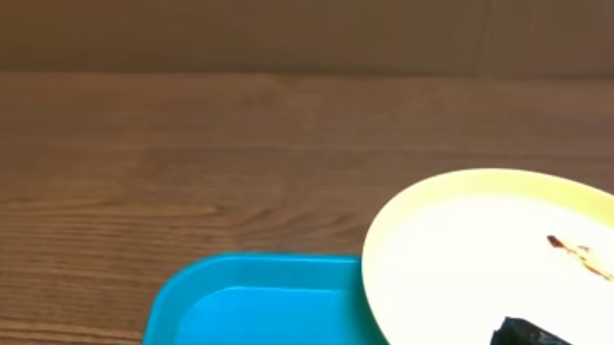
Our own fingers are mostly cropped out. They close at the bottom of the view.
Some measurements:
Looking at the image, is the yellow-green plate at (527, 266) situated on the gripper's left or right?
Right

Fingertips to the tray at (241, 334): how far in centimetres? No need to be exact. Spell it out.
Twenty-one centimetres

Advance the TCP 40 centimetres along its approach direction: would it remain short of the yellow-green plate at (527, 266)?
No

